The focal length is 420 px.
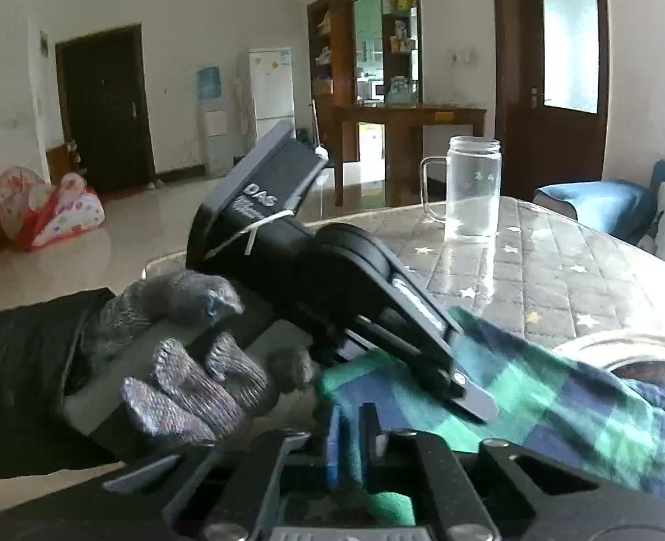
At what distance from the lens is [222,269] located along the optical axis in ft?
0.654

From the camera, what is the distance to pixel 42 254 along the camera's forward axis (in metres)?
2.853

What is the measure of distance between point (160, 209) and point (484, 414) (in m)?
3.789

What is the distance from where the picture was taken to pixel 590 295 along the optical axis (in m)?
0.407

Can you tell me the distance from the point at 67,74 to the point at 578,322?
17.650 ft

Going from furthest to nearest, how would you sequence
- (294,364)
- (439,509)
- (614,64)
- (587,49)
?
1. (587,49)
2. (614,64)
3. (294,364)
4. (439,509)

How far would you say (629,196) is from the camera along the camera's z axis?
56.01 inches

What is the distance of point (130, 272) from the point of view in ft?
7.675

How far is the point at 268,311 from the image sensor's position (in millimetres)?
201

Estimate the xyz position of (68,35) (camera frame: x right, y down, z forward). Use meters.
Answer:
(-3.128, -2.879, 3.618)

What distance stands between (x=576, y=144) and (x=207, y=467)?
8.909ft

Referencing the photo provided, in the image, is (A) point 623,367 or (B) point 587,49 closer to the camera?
(A) point 623,367

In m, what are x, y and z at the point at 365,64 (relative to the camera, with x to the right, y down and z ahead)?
(0.370, -2.445, 4.491)

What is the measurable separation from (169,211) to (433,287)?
344.5cm

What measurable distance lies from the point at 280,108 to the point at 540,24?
3.022 meters

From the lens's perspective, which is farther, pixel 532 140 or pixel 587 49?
pixel 532 140

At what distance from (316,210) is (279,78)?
2.064m

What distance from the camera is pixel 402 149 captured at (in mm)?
3230

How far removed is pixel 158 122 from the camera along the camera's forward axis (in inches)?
172.47

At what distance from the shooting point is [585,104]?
6.944ft

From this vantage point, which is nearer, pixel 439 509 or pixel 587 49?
pixel 439 509

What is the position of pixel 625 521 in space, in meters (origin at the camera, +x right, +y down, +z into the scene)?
(0.048, 0.040, 0.046)

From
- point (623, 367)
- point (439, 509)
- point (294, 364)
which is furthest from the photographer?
point (623, 367)
